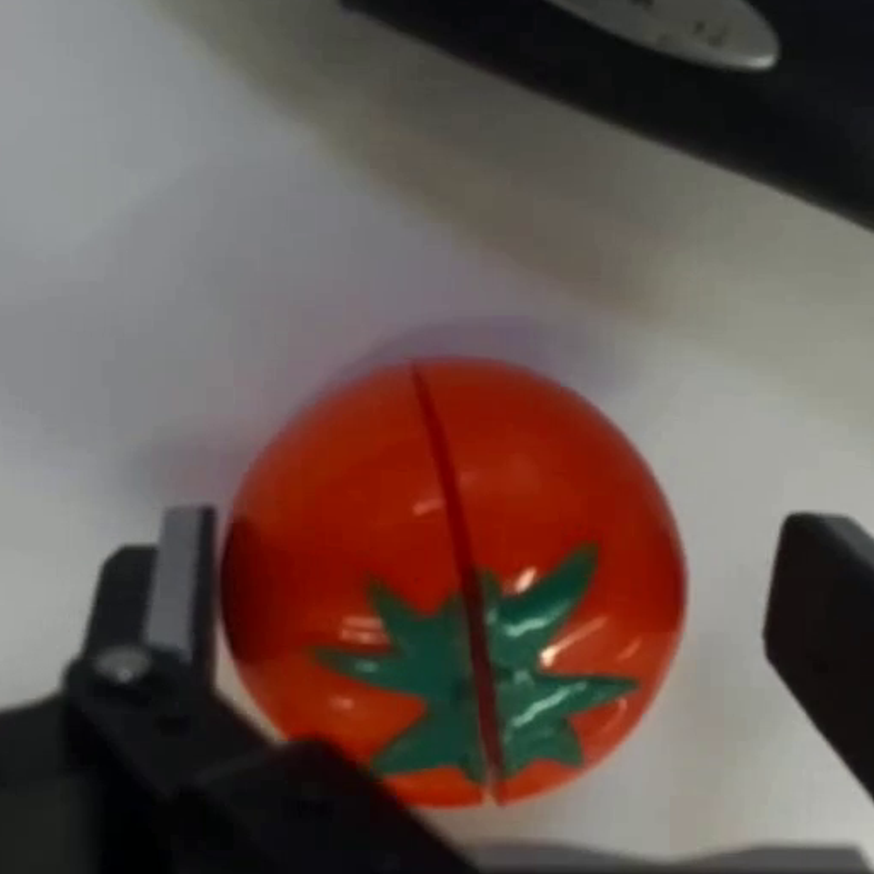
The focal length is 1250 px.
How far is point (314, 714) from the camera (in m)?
0.147
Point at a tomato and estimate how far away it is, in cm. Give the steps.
Location: (454, 557)
Endpoints: (251, 467), (658, 688)
Apparent size = sqrt((658 - 251)^2 + (688 - 467)^2) = 463 px
Actual size ≈ 5.6 cm
Distance = focal length * actual size / apparent size = 1250 * 5.6 / 463 = 15.1 cm
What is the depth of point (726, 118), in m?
0.136
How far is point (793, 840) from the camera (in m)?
0.230
